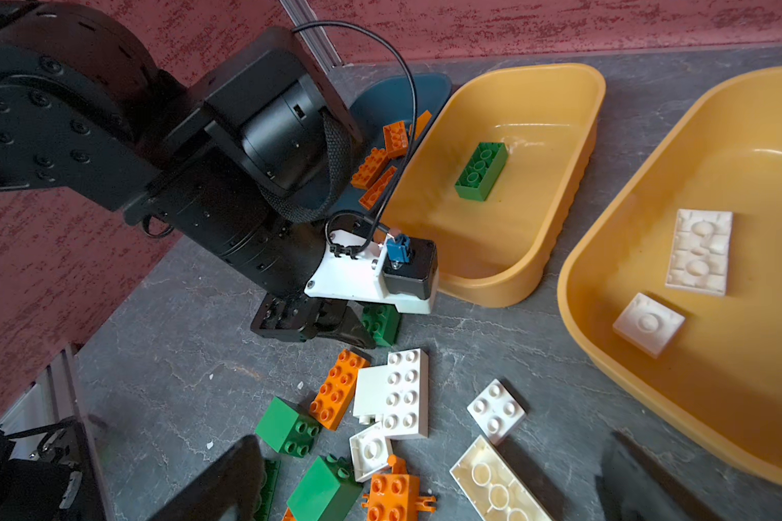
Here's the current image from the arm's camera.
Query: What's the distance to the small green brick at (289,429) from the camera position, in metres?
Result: The depth is 0.297 metres.
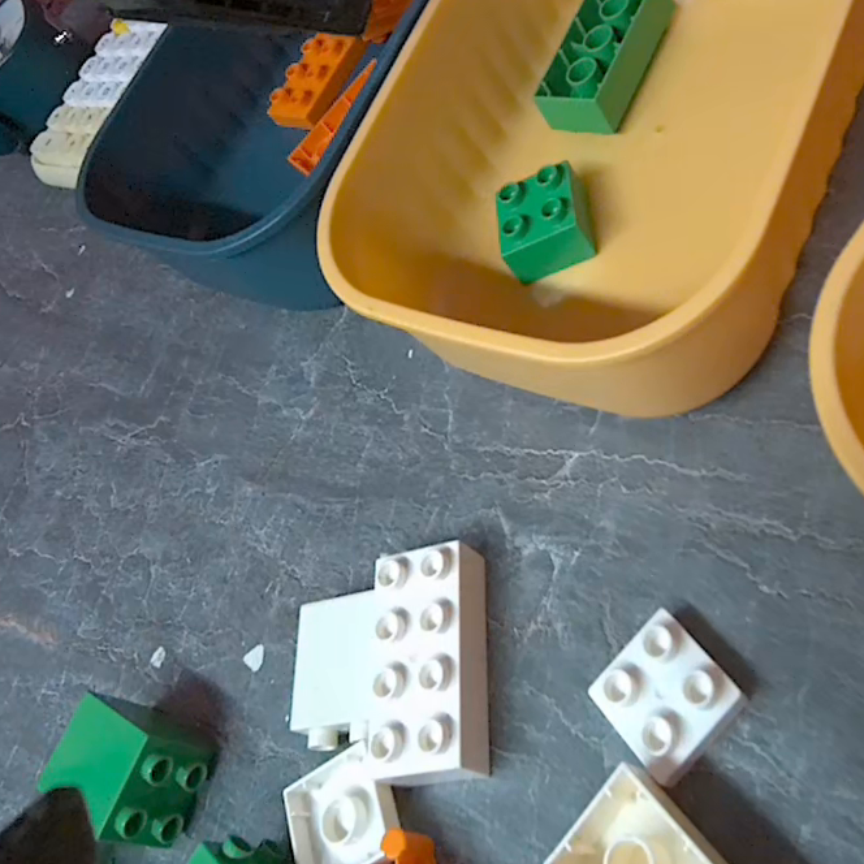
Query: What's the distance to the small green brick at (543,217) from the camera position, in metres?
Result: The depth is 0.322 metres.
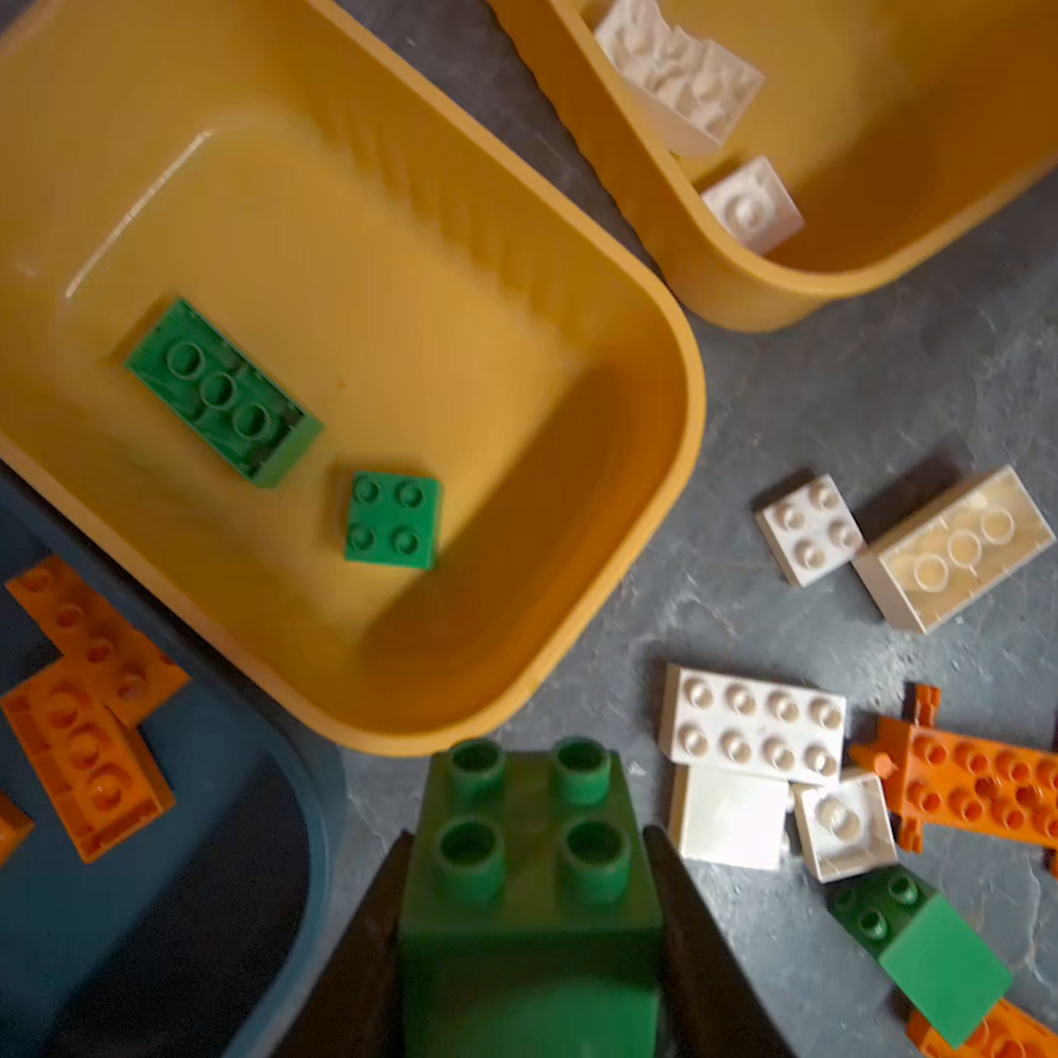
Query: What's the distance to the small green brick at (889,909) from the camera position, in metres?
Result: The depth is 0.216 metres.
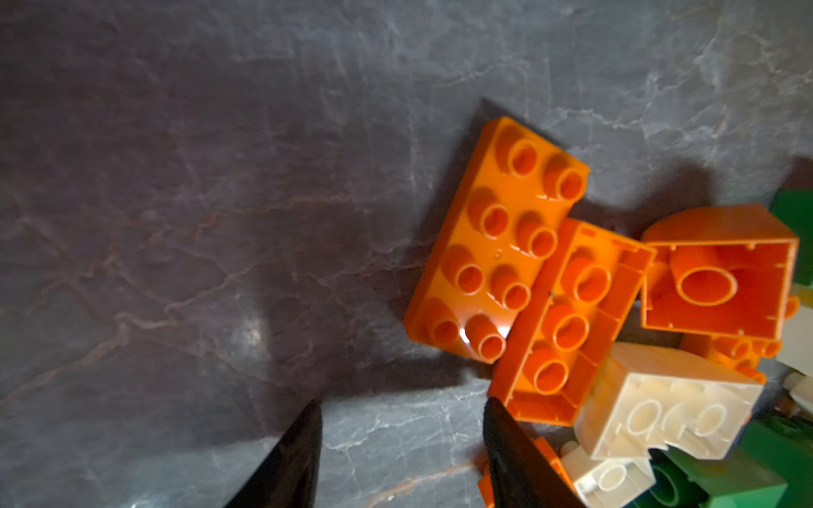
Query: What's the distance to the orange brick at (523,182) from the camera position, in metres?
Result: The depth is 0.079 metres.
